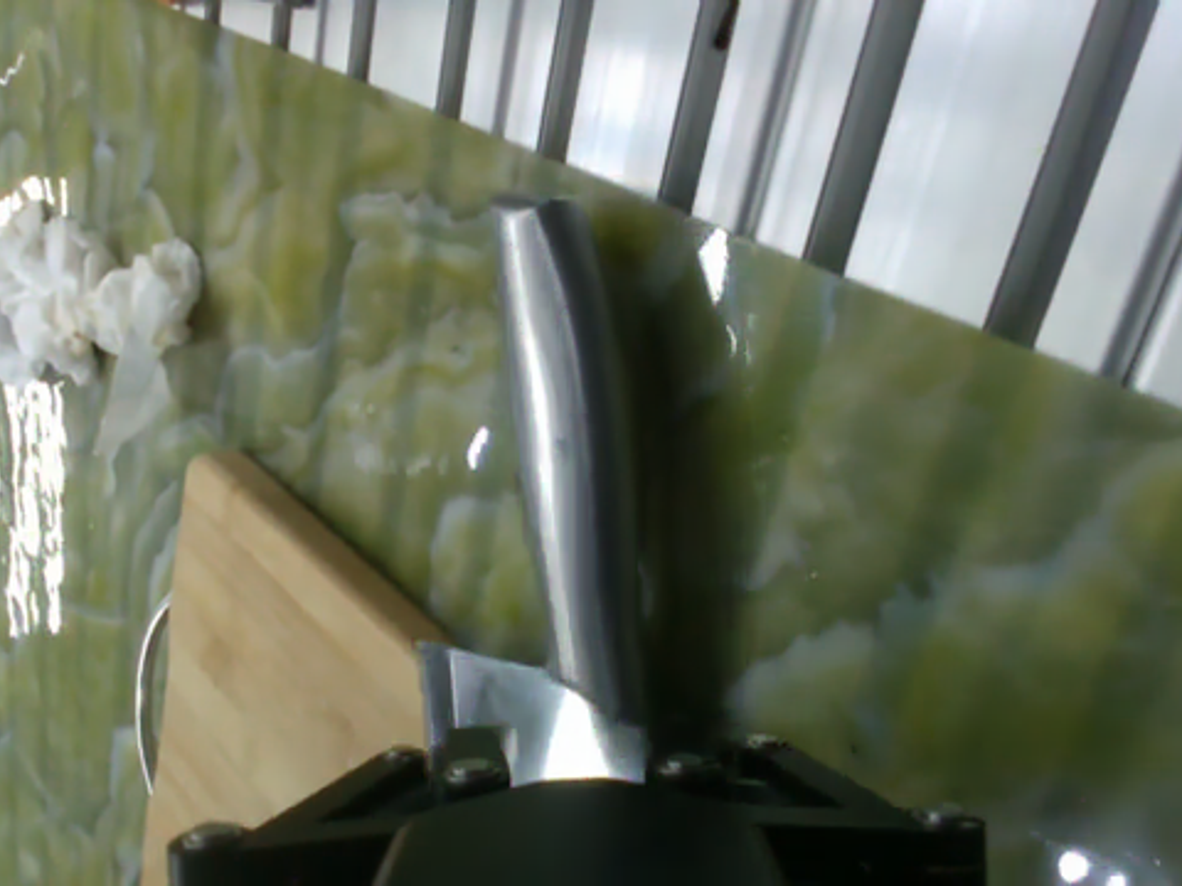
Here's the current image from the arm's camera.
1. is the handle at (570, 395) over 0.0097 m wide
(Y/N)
Y
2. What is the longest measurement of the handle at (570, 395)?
0.101 m
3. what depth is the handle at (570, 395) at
0.212 m
